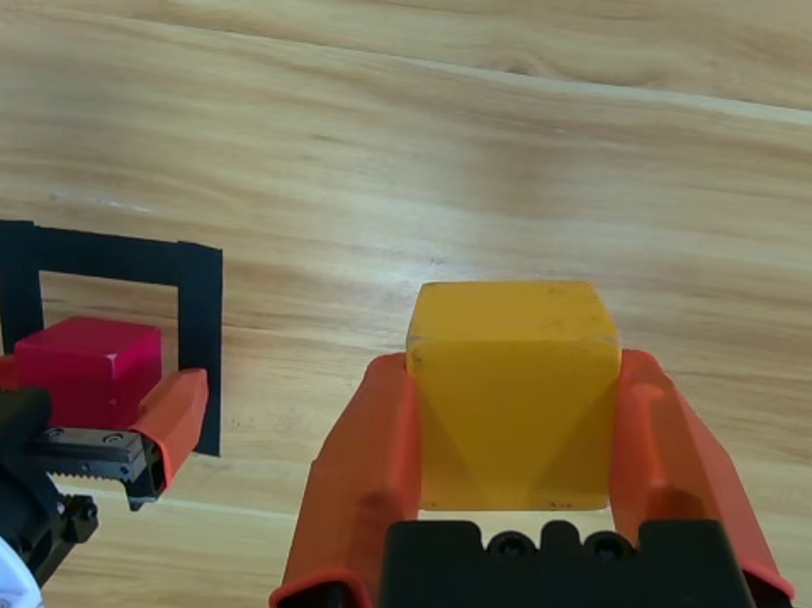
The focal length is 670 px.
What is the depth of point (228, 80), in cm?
26.6
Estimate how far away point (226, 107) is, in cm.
26.9
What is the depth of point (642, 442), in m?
0.111
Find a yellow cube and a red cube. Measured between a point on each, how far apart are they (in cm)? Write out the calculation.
Yellow cube: pixel (512, 359), depth ≈ 12.7 cm
Red cube: pixel (97, 365), depth ≈ 26.2 cm
Difference across the image ≈ 15.8 cm
Depth difference = 26.2 - 12.7 = 13.5 cm
Distance = sqrt(difference across the image^2 + depth difference^2) = sqrt(15.8^2 + 13.5^2) = 20.8 cm
